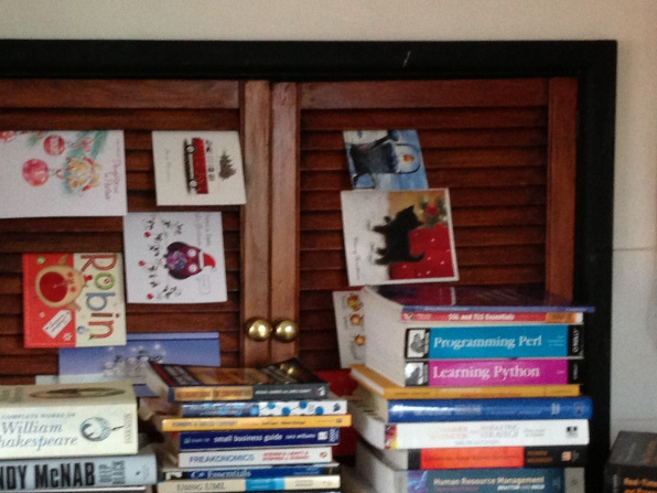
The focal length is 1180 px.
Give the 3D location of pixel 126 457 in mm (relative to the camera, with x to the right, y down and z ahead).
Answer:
(-254, 265, 1459)

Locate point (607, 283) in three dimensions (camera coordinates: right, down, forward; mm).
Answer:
(429, 60, 1925)

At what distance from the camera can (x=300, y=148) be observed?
1.82m

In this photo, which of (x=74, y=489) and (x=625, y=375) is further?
(x=625, y=375)

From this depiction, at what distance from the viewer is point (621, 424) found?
196cm

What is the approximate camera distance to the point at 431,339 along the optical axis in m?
1.61

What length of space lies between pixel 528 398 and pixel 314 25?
0.63 meters

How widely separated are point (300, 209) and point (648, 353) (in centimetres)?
61

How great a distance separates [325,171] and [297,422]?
1.43 feet

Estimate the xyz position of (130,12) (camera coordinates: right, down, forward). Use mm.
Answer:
(-291, -344, 1725)

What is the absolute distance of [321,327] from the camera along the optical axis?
185 cm

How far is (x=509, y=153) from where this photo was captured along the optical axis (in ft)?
6.29

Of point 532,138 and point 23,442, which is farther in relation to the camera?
point 532,138

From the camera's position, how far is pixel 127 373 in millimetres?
1753

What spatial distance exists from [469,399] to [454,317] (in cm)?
12

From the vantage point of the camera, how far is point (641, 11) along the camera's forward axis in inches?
76.1

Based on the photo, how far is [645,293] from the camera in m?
1.96

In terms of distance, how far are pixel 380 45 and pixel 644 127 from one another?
0.45 m

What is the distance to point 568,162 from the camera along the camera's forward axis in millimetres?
1924

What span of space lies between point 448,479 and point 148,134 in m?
0.67
